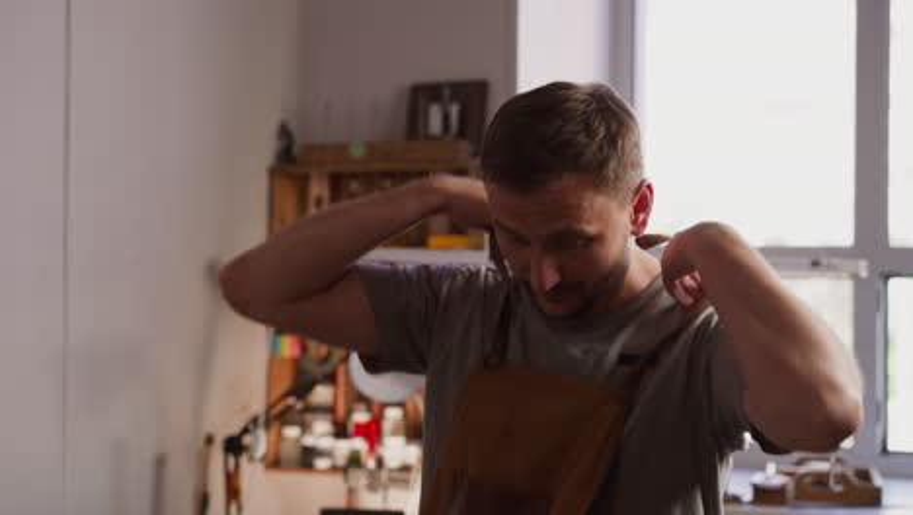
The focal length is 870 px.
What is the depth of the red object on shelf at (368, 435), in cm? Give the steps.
Endpoints: (372, 418), (372, 454)
Real size ≈ 11.0 cm
Size in pixels = 454 - 418 = 36 px
Depth = focal length * real size / size in pixels = 870 * 11.0 / 36 = 265.8 cm
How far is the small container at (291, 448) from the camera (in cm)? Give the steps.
Endpoints: (290, 424), (289, 467)
Real size ≈ 13.6 cm
Size in pixels = sqrt((290 - 289)^2 + (467 - 424)^2) = 43 px
Depth = focal length * real size / size in pixels = 870 * 13.6 / 43 = 275.2 cm
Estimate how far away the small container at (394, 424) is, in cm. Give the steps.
Endpoints: (393, 405), (393, 436)
Real size ≈ 9.9 cm
Size in pixels = 436 - 405 = 31 px
Depth = focal length * real size / size in pixels = 870 * 9.9 / 31 = 277.8 cm
